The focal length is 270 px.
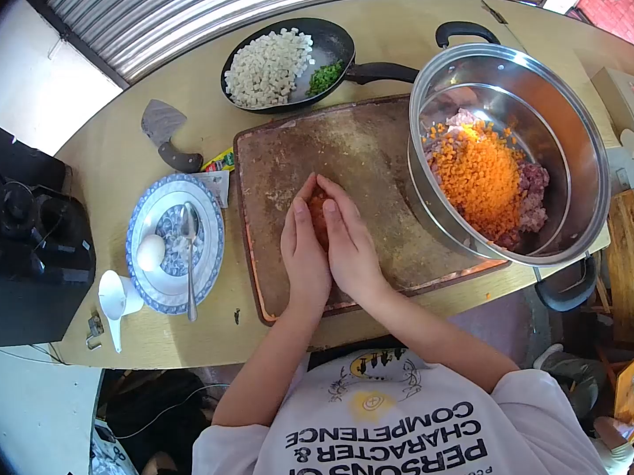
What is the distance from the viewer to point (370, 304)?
0.28 m

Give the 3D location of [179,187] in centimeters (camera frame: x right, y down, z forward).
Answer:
(-22.9, -8.0, 39.9)

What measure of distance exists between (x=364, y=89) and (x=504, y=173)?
0.866 feet

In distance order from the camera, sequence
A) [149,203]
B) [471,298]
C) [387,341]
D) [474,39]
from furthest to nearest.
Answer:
[149,203], [387,341], [471,298], [474,39]

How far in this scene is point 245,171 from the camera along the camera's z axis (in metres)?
0.39

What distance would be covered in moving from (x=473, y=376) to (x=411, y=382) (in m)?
0.08

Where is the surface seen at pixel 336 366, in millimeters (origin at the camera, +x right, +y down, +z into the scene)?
(23, 186, 358)

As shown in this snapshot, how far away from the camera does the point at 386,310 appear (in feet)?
0.89

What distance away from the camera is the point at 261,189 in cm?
38.4

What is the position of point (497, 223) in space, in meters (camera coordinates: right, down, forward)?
(0.233, -0.018, 0.294)

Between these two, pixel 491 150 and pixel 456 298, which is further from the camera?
pixel 456 298

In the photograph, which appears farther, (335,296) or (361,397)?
(335,296)

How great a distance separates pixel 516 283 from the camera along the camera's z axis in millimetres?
315

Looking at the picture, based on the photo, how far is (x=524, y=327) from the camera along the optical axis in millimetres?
1143

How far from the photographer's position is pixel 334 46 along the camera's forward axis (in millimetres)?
415

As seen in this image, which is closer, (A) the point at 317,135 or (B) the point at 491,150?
(B) the point at 491,150

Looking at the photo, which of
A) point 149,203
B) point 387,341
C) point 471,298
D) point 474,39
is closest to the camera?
point 474,39

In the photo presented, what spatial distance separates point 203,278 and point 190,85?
16.11 inches

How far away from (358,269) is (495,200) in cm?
19.4

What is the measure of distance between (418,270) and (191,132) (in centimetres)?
45.8

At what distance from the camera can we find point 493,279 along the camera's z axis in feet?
1.05

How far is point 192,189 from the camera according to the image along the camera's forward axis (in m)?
0.40

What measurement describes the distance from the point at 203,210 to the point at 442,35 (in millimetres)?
409
